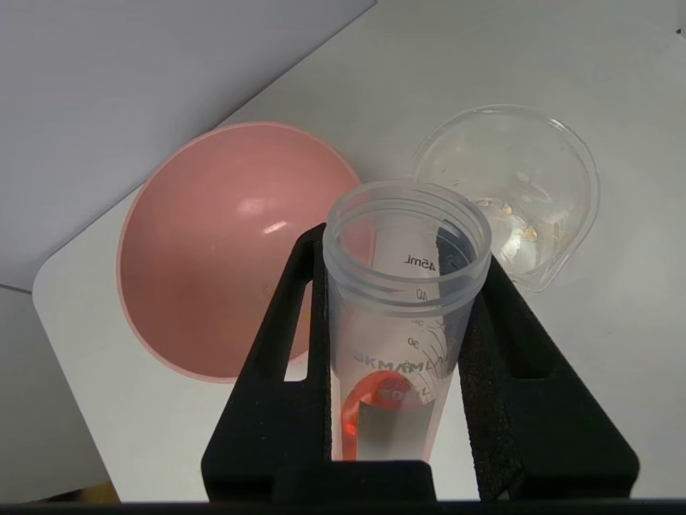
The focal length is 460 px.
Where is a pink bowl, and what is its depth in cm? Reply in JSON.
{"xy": [248, 187], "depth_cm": 31.4}
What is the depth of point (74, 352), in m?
0.344
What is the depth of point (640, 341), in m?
0.269
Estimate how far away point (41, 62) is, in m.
0.256
